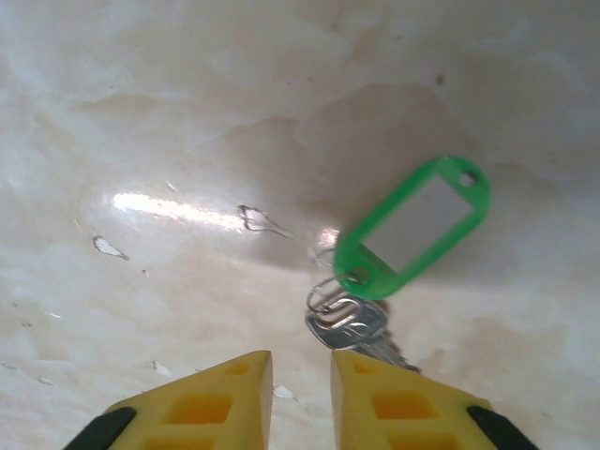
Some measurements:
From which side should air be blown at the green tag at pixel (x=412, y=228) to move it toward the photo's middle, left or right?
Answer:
Right.
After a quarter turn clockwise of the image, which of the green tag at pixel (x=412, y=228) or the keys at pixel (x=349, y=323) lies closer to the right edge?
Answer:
The green tag.
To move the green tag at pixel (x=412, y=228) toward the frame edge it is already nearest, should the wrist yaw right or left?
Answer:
Left.
